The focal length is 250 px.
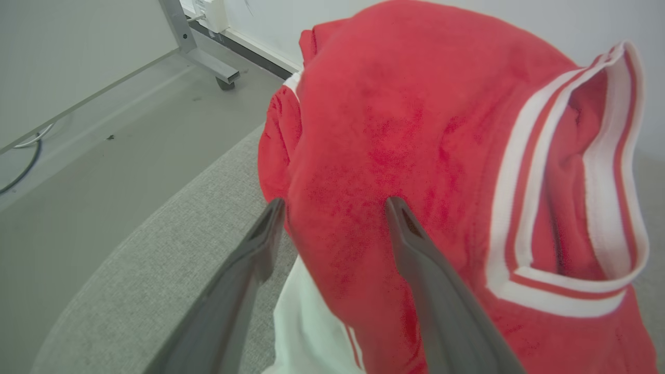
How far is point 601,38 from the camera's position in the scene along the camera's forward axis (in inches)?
12.08

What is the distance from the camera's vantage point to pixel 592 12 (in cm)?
29.6

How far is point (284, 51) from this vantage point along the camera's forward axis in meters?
0.631

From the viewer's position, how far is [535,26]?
33.9 cm

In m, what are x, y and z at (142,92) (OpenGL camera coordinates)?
(-0.516, 0.284, -0.649)

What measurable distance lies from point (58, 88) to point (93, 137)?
11.6 centimetres

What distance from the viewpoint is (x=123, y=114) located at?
1.984 feet

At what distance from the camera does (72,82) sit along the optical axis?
0.494 meters

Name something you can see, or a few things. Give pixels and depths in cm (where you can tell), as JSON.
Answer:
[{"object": "pale floor", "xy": [103, 130], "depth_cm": 57.5}, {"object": "red garment", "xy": [416, 130]}, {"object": "wheeled metal frame leg", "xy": [208, 63]}]

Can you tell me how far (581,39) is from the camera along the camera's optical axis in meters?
0.320

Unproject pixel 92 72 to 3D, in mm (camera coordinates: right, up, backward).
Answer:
(-521, 270, -506)

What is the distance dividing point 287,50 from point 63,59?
468 millimetres

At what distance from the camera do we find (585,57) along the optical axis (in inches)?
12.97
